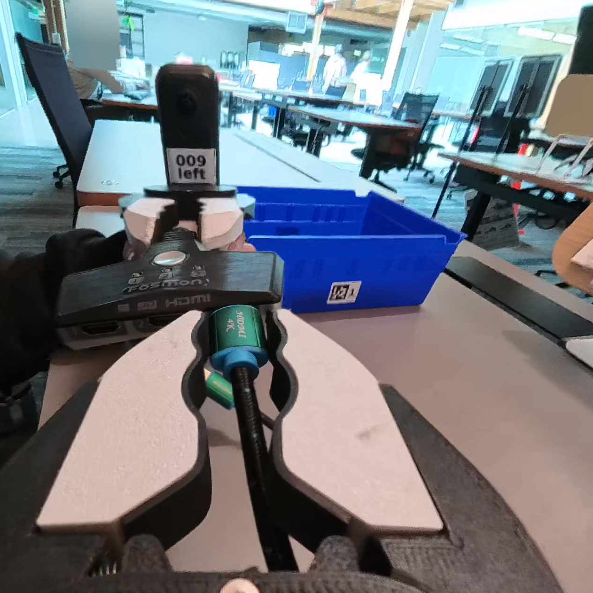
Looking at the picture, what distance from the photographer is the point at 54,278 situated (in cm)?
31.2

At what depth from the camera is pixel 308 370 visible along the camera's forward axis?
98mm

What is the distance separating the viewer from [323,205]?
2.094ft

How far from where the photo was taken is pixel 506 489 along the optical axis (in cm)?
29.7

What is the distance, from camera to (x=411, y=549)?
59mm

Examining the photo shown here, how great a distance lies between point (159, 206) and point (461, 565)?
229 millimetres

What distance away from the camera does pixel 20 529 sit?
0.169 ft

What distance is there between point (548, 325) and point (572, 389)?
0.150 meters

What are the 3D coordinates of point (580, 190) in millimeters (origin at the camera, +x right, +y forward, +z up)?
(1088, 1761, 392)

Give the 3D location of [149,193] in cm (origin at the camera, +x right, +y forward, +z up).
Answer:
(-11.0, 27.2, 7.2)

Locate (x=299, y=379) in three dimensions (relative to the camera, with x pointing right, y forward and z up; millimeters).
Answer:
(0, 94, -22)

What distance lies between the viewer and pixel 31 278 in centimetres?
31.0

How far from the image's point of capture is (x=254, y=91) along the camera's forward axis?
17.040 ft

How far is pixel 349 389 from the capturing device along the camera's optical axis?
9.3 centimetres
